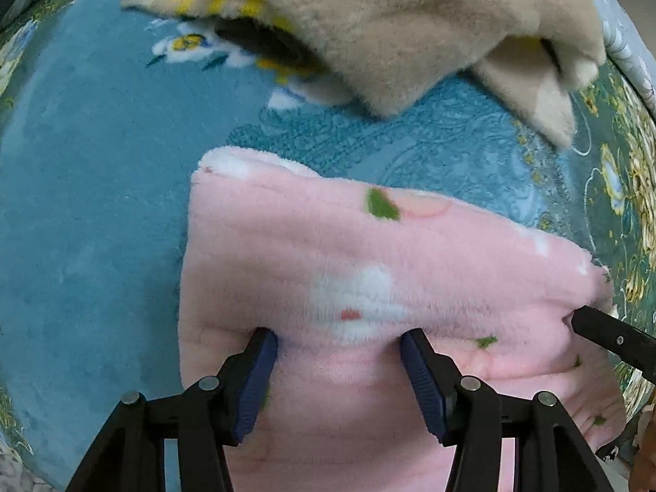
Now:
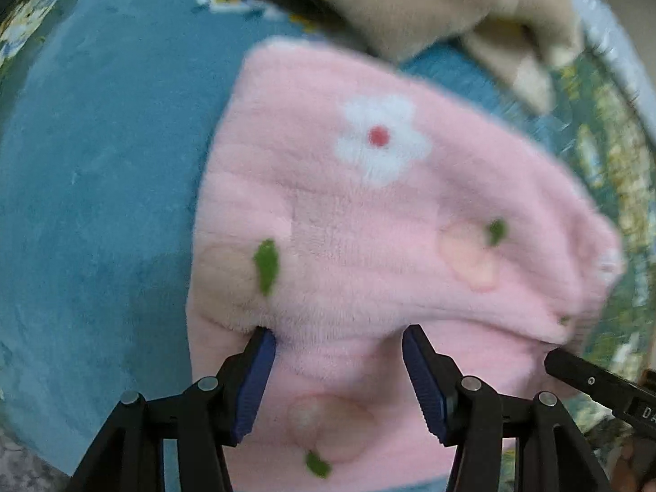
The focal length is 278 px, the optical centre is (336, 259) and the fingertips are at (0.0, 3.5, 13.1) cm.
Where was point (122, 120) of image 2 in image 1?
[96, 217]
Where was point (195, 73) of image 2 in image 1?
[158, 154]
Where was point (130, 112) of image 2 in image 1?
[102, 205]
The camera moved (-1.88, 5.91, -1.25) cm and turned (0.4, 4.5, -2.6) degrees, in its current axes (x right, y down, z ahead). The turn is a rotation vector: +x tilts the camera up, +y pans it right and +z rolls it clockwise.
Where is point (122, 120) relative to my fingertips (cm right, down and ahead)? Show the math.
Same point in image 1: (96, 217)
Lens distortion: too large to triangulate
Depth ~ 12.9 cm
Right of the camera ~ -14.5 cm
Down from the camera ~ -9.5 cm
Offset = (right, down, depth) - fingertips = (-14.5, -9.5, 12.9) - (0.0, 3.5, 13.1) = (-14.5, -13.0, -0.2) cm
Is that point where the fingertips would close? no
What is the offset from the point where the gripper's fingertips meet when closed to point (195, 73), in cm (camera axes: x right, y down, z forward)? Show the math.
Same point in image 1: (158, 154)
Lens distortion: too large to triangulate
Depth ~ 13.9 cm
Right of the camera ~ -9.6 cm
Down from the camera ~ -12.7 cm
Offset = (right, down, depth) - fingertips = (-9.6, -12.7, 13.9) - (0.0, 3.5, 13.1) = (-9.6, -16.2, 0.8) cm
Is that point where the fingertips would close? no
